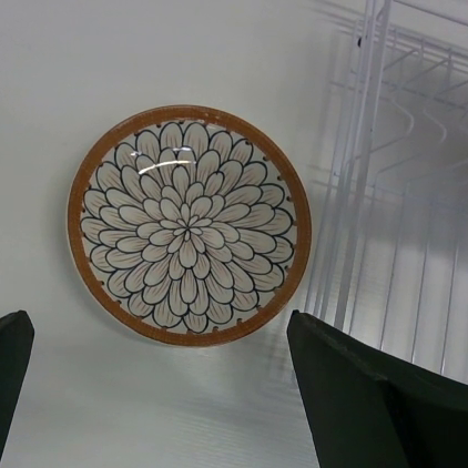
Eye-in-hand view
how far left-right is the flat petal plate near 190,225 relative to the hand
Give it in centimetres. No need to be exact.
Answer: right: 2
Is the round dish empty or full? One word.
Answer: Empty
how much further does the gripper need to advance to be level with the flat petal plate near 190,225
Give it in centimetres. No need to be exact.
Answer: 19
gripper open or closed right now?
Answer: Open, fingers apart
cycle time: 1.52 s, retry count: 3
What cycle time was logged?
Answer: The logged cycle time was 1.52 s.
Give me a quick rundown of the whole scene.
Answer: A round dish with a brown rim and a dark-outlined petal pattern sits on a white surface. To its right is a white wire rack, partly out of frame. Black gripper fingers show at the bottom left and bottom right.
